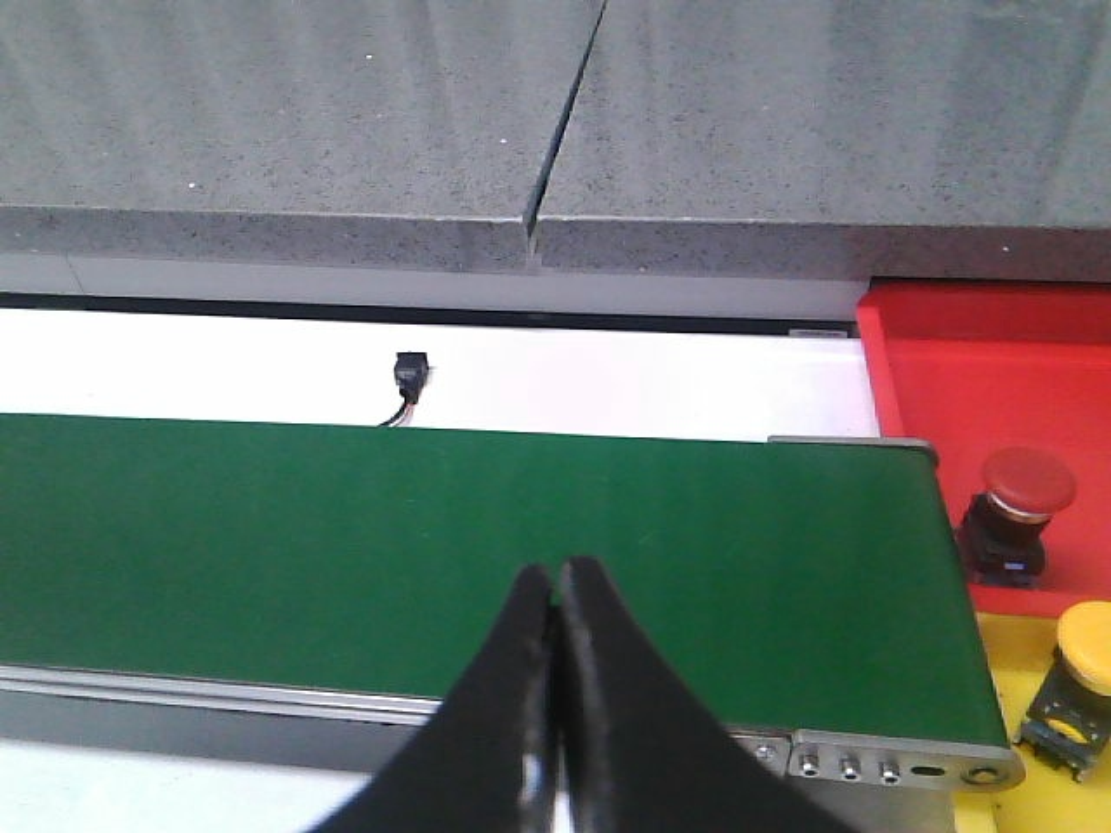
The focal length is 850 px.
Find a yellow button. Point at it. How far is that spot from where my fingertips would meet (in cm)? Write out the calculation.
Where the fingertips would meet: at (572, 630), depth ≈ 11.7 cm
Yellow button: at (1085, 623), depth ≈ 33.4 cm
Forward = object depth - fingertip depth = 33.4 - 11.7 = 21.7 cm
Right of the fingertips ≈ 20.4 cm
Down from the fingertips ≈ 5.6 cm
Distance = √(forward² + right² + down²) = √(21.7² + 20.4² + 5.6²) = 30.3 cm
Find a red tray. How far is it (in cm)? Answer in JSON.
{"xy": [981, 368], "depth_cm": 55.2}
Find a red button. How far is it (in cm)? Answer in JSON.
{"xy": [1032, 481], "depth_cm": 38.4}
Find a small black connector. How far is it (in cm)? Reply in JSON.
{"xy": [410, 372], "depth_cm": 57.3}
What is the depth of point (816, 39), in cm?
73.9
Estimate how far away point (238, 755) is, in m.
0.387
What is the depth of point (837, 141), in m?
0.597
